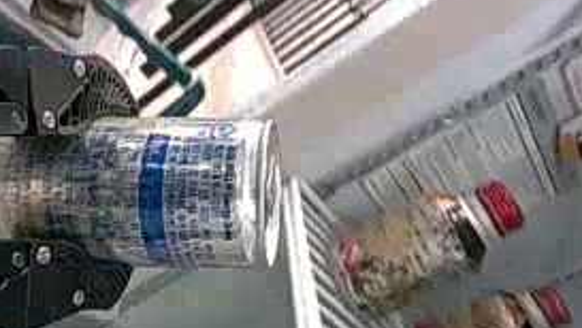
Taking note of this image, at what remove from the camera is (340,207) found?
0.418 meters

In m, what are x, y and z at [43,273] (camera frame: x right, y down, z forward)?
(-0.077, 0.034, 0.141)

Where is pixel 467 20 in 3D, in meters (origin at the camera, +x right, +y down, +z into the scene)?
(0.122, -0.099, 0.326)

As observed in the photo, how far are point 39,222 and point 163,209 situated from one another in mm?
46

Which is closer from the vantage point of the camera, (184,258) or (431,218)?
(184,258)

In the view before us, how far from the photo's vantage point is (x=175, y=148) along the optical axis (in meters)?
0.156

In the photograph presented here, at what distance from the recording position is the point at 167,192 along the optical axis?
149 millimetres

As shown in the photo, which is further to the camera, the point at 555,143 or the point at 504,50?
the point at 555,143

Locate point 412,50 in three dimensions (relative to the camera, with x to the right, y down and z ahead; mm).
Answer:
(86, -81, 336)

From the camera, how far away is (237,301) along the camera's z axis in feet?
1.560

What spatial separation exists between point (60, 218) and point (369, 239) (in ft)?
0.728

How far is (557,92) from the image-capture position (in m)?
0.367

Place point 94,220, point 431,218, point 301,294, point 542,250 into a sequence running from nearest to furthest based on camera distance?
point 94,220 < point 301,294 < point 431,218 < point 542,250

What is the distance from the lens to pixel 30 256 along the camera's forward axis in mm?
136

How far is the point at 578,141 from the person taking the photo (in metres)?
0.393

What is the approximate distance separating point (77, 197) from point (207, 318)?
372 mm

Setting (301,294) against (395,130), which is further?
(395,130)

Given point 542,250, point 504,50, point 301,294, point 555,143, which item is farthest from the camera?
point 542,250

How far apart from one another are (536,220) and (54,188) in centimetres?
44.0

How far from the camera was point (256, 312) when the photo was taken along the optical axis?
19.28 inches

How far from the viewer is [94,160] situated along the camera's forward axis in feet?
0.505

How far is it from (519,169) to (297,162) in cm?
19.9
